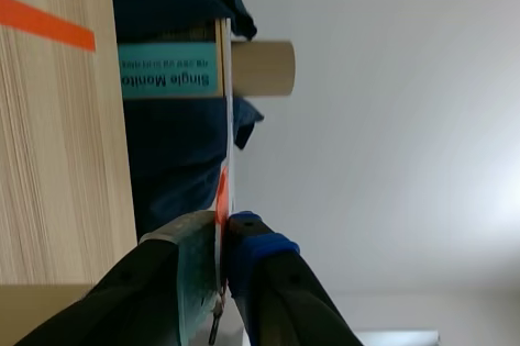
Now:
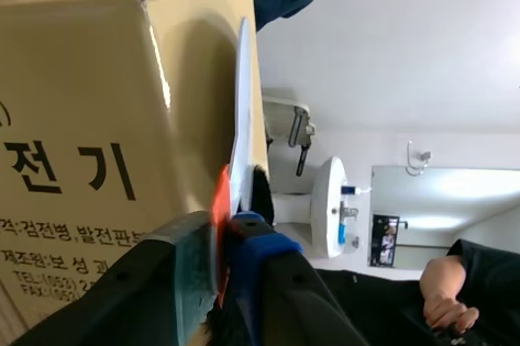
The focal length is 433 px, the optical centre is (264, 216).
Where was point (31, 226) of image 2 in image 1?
out of view
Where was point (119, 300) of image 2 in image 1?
on the gripper
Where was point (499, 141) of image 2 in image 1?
[399, 302]
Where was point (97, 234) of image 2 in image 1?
out of view
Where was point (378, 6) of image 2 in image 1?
[278, 190]
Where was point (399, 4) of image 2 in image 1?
[296, 190]
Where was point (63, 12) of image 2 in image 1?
out of view
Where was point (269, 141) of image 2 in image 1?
hidden
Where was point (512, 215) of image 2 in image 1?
out of view
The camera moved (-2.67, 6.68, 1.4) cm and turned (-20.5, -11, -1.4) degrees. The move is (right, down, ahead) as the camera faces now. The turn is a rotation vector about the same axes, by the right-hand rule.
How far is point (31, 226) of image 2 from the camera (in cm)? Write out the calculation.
Match in image 1: out of view, so can't triangulate
Estimated depth ≈ 16.3 cm
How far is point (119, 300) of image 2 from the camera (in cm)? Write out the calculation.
Match in image 1: it moves with the camera, so can't triangulate
Estimated depth ≈ 7.8 cm
